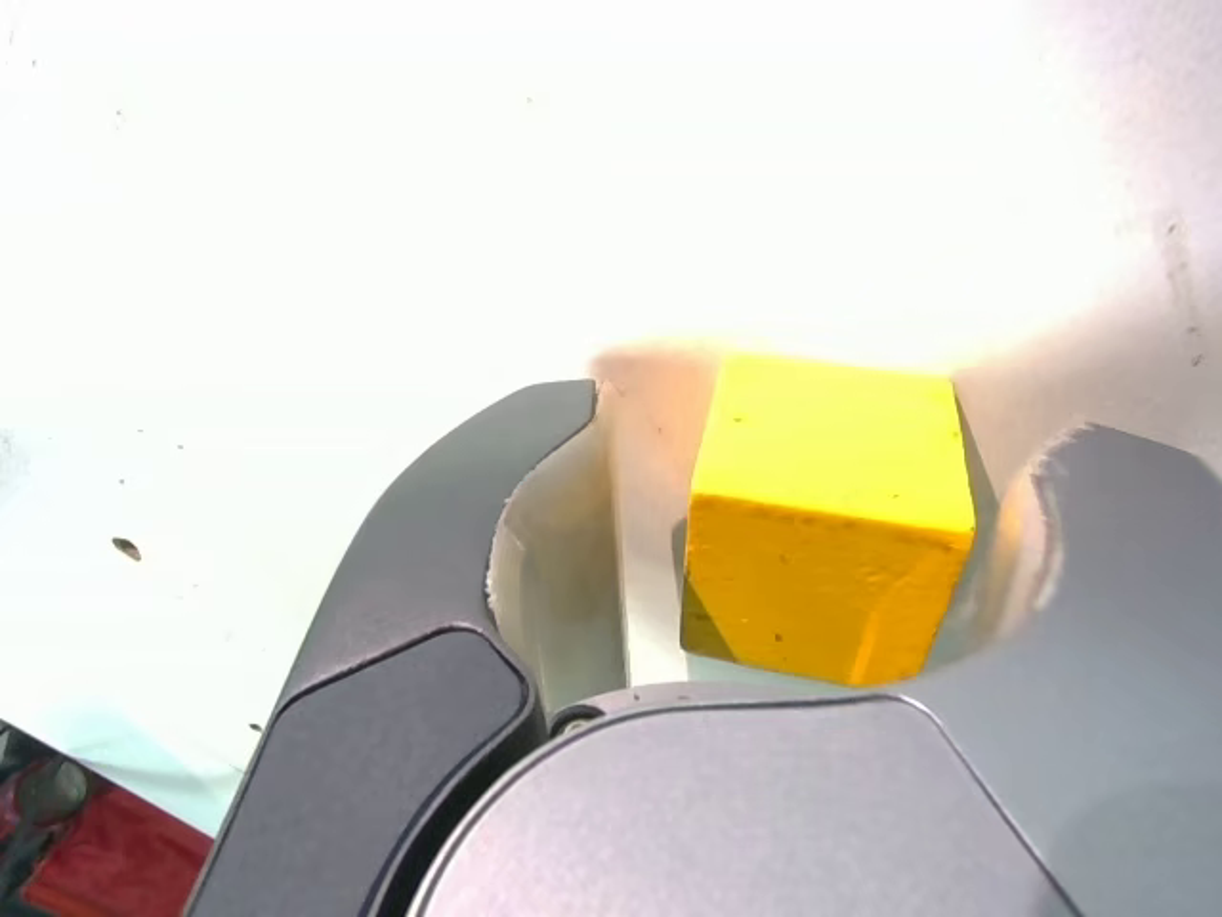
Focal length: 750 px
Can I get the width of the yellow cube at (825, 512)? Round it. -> Roughly 0.04 m
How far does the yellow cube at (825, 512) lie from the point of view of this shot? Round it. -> Roughly 0.10 m
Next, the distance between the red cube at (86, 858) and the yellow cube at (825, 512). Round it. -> Roughly 1.67 m
